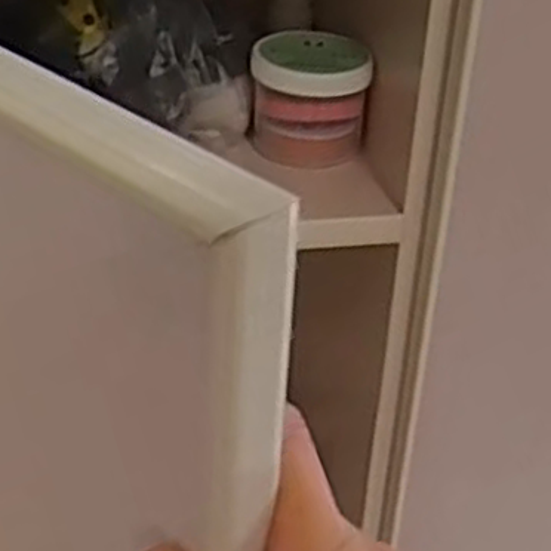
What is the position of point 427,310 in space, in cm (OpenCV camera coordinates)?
(9.4, 2.1, 61.4)

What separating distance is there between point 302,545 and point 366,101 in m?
0.453

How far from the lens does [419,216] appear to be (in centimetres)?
58.3

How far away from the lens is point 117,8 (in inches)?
25.38

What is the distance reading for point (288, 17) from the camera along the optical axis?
0.763 metres

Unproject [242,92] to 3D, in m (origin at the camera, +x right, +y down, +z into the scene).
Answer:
(-0.021, -0.117, 0.637)

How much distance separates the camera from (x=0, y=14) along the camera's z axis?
0.652 m

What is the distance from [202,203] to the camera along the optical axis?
0.187 meters

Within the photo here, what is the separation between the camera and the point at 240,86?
63.4cm

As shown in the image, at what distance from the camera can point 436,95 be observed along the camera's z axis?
21.28 inches

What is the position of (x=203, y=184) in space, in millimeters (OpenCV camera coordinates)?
(-13, -17, 191)

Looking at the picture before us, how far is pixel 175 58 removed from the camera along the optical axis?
0.610 meters

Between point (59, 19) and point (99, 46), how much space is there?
36 mm

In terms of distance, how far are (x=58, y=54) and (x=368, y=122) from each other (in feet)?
0.661

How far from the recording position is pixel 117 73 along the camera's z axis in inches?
24.44
